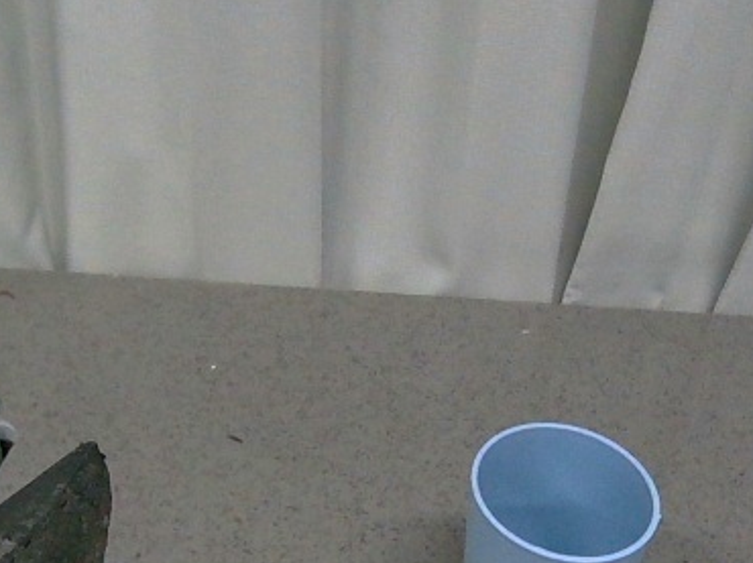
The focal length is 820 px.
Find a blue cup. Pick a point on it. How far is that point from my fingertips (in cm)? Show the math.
Where the fingertips would meet: at (438, 496), depth ≈ 10.2 cm
Blue cup: at (564, 515), depth ≈ 39.0 cm
Ahead = object depth − fingertip depth = 39.0 − 10.2 = 28.8 cm
Right of the fingertips ≈ 8.6 cm
Down from the fingertips ≈ 7.0 cm
Distance = √(ahead² + right² + down²) = √(28.8² + 8.6² + 7.0²) = 30.9 cm
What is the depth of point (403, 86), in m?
0.567
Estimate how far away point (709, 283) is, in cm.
65.8
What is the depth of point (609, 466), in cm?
36.8
